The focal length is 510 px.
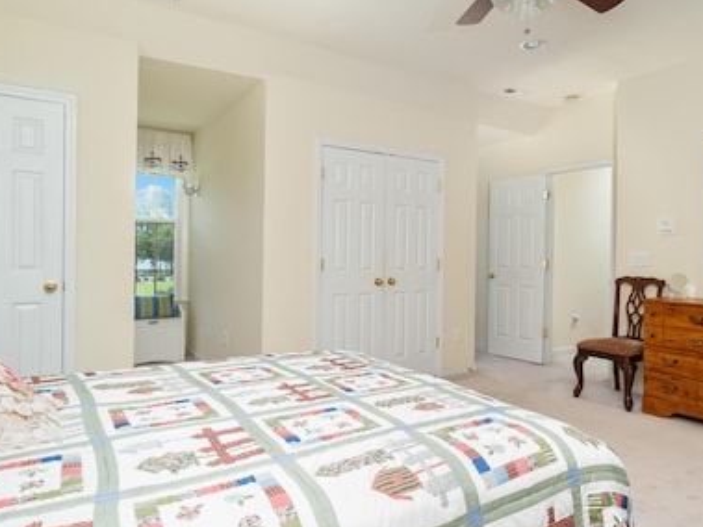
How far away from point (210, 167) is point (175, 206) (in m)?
0.97

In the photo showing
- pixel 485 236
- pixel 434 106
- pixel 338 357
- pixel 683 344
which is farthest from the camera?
pixel 485 236

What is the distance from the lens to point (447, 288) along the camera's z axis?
479 centimetres

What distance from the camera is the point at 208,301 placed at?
5380 millimetres

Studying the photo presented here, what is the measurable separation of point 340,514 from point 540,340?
4.88 m

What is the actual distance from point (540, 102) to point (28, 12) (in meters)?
4.30

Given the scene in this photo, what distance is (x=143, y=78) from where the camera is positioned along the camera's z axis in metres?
4.19

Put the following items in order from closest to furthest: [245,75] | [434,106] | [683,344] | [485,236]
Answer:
[683,344], [245,75], [434,106], [485,236]

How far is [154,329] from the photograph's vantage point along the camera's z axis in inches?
219

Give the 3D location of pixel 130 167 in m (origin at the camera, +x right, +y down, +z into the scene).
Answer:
(-1.43, -0.63, 3.63)

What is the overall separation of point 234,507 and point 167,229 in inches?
217

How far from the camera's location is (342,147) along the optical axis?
4.26 meters

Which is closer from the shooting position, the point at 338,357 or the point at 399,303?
the point at 338,357

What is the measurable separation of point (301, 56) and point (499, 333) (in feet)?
12.3

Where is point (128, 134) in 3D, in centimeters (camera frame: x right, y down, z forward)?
(-143, -85, 360)

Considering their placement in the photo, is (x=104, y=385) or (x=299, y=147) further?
(x=299, y=147)

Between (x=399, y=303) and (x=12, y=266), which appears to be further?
(x=399, y=303)

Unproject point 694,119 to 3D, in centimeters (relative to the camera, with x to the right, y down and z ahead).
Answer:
(272, -114, 372)

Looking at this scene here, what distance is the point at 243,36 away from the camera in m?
3.86

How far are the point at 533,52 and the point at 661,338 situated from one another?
7.77 feet

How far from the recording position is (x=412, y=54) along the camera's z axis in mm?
4074

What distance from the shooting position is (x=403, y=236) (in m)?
4.54

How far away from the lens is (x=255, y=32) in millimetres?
3865
